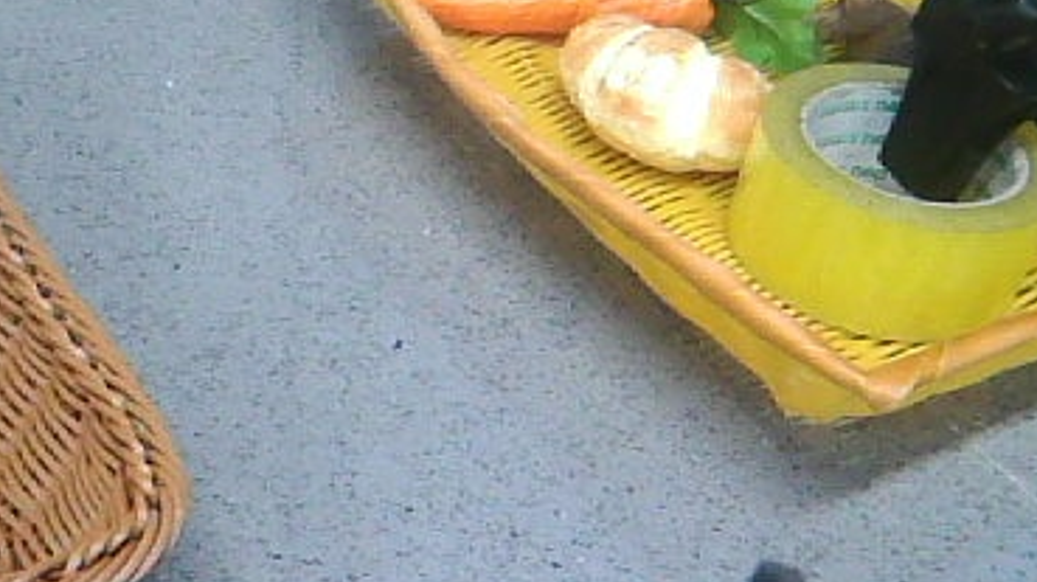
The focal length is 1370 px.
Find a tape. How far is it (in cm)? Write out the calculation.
Location: (881, 262)
Opposite edges: (751, 144), (1027, 270)
Span in pixels = sqrt((1027 - 751)**2 + (270 - 144)**2) = 303 px
Actual span ~ 10.4 cm
Depth = focal length * actual span / span in pixels = 1370 * 10.4 / 303 = 47.0 cm
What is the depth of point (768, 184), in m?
0.49
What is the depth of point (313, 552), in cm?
41.8
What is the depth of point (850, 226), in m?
0.47
